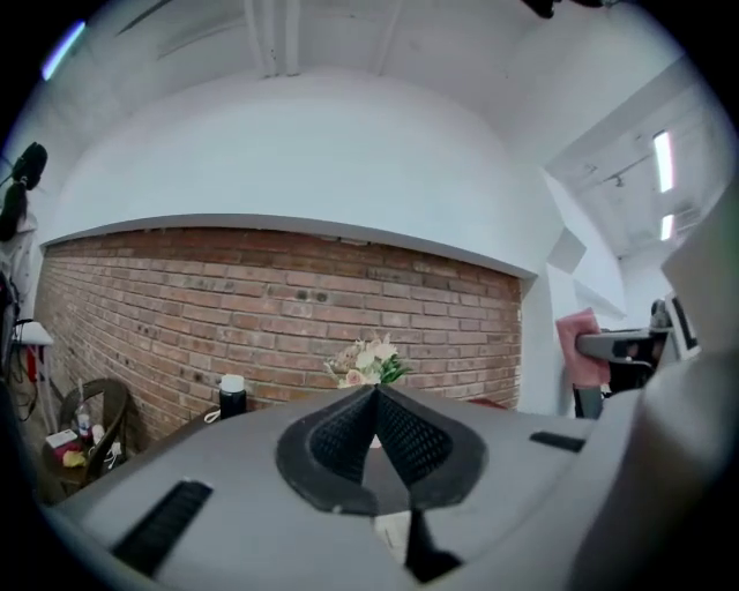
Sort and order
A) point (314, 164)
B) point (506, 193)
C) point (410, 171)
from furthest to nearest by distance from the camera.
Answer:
point (506, 193), point (410, 171), point (314, 164)

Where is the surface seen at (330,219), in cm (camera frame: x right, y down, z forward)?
(-13.1, -24.6, 52.4)

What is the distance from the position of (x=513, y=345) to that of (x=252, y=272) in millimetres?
1278

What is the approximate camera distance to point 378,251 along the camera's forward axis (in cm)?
69.0

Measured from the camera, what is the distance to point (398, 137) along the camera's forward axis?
66.4 cm

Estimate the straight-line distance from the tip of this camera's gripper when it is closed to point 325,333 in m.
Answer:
0.519

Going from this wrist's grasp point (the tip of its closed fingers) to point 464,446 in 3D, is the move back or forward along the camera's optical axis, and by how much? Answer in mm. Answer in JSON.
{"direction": "back", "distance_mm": 69}

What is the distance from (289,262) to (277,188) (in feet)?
0.882

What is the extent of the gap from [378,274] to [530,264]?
814mm

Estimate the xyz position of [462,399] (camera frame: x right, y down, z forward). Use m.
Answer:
(0.404, 0.462, 0.655)

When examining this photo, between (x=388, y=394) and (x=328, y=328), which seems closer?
(x=388, y=394)

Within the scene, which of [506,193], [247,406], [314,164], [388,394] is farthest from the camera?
[506,193]

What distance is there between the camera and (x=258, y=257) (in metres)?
0.584

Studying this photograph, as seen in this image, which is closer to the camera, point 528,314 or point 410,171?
point 410,171

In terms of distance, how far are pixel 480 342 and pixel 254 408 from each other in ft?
3.199

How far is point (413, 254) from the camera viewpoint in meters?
0.723

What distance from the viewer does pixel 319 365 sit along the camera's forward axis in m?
0.568

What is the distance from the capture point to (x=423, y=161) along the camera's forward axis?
2.173ft

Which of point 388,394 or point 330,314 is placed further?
point 330,314

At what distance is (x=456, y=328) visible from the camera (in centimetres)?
70.8

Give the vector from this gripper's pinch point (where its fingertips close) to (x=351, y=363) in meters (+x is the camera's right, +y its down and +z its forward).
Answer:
(-0.054, 0.100, 0.274)

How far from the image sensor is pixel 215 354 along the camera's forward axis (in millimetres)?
488

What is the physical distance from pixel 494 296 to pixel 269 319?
102.7 cm

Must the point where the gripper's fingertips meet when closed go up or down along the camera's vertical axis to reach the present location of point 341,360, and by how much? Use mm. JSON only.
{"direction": "down", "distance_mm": 103}

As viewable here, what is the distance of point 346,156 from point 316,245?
38.5 cm

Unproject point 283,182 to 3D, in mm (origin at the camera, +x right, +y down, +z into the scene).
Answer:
(-310, -401, 510)

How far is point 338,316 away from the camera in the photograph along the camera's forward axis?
614mm
